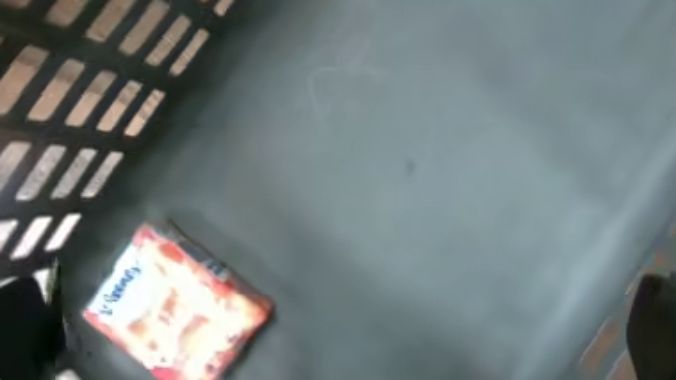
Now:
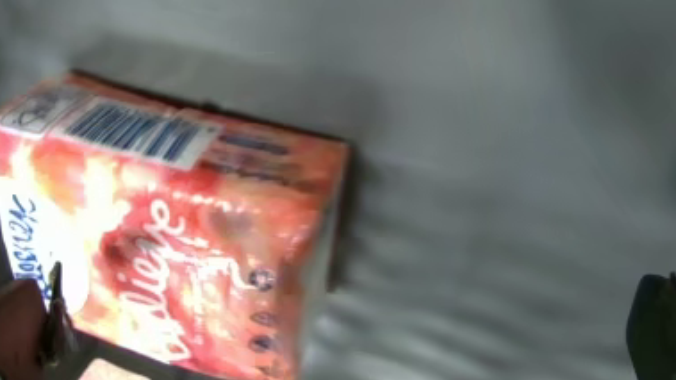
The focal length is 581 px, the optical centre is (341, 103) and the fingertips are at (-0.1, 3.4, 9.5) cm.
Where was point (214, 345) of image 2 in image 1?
[186, 363]
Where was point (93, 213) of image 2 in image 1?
[174, 281]
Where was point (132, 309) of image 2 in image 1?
[158, 332]
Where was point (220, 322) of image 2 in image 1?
[199, 351]
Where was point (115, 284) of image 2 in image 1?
[158, 317]
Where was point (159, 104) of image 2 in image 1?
[205, 252]
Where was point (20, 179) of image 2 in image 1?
[145, 254]
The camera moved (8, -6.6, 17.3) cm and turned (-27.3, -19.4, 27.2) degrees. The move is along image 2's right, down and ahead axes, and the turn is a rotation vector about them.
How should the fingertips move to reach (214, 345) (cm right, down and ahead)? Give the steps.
Match in image 1: (186, 363)
Lens distortion: small
With the camera's turn undone = (186, 363) rotated by (27.3, 19.4, -27.2) degrees = (448, 69)
Shift in y = 69 - 345 = -276 px
Pixels from centre = 69 - 103 = -34 px
Depth = (focal length * move down - pixels from centre * move ahead) / shift = (581 * (-6.6) - (-34) * 17.3) / (-276) = (-3834.6 - (-588.2)) / (-276) = -3246.4 / (-276) = 11.8 cm
Right of the camera = (x - centre x) * depth / focal length = (214 - 341) * 11.8 / 581 = -2.6 cm
Down from the camera = (y - centre y) * depth / focal length = (345 - 103) * 11.8 / 581 = 4.9 cm
From the fingertips = (right, down, depth) - fingertips = (-2.6, 4.9, 11.8) - (-0.1, 3.4, 9.5) = (-2.5, 1.5, 2.3) cm
Would closing now pinch that exact spot? no
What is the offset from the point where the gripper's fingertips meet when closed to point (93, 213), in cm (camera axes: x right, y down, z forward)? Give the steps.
Match in image 1: (174, 281)
Lens distortion: small
With the camera's turn undone = (174, 281) rotated by (27.3, 19.4, -27.2) degrees = (403, 12)
Shift in x = 403 - 93 = 310 px
Pixels from centre = 403 - 341 = 62 px
Depth = (focal length * move right - pixels from centre * move ahead) / shift = (581 * 8 - 62 * 17.3) / 310 = (4648 - 1072.6) / 310 = 3575.4 / 310 = 11.5 cm
Right of the camera = (x - centre x) * depth / focal length = (93 - 341) * 11.5 / 581 = -4.9 cm
Down from the camera = (y - centre y) * depth / focal length = (213 - 103) * 11.5 / 581 = 2.2 cm
From the fingertips = (right, down, depth) - fingertips = (-4.9, 2.2, 11.5) - (-0.1, 3.4, 9.5) = (-4.8, -1.2, 2.0) cm
Would closing now pinch that exact spot? no
